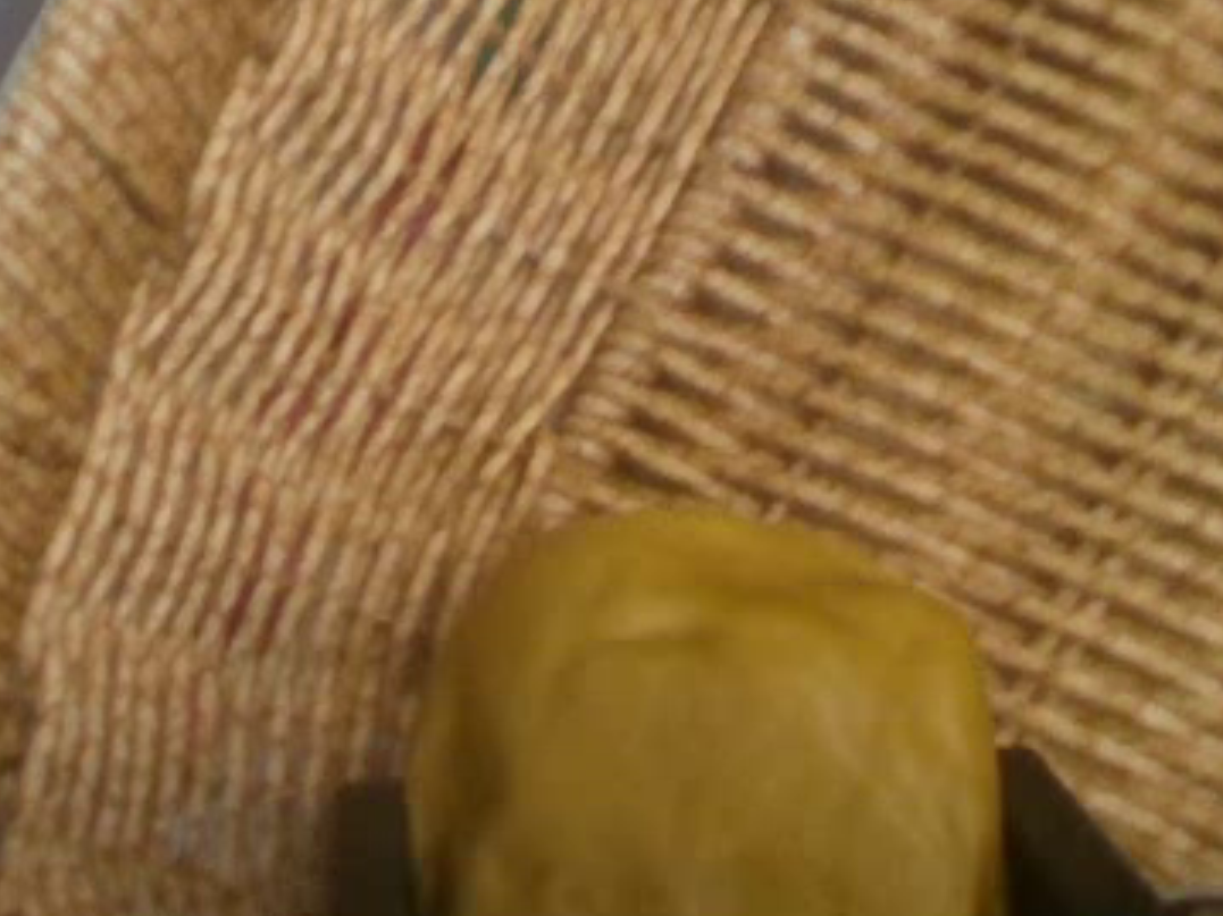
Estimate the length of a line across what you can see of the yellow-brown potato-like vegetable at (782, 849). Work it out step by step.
Real size ≈ 4.6 cm
Endpoints: (414, 858), (1003, 845)
Size in the image = √((1003 − 414)² + (858 − 845)²) = 589 px
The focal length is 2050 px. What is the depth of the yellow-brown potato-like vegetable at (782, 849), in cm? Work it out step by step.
Depth = focal length × real size ÷ size in the image = 2050 × 4.6 ÷ 589 = 16.0 cm
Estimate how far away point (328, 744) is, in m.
0.22
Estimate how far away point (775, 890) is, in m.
0.15
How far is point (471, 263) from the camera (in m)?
0.23
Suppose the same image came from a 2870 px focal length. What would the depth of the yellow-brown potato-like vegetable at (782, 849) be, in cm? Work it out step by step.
Depth = focal length × real size ÷ size in the image = 2870 × 4.6 ÷ 589 = 22.4 cm
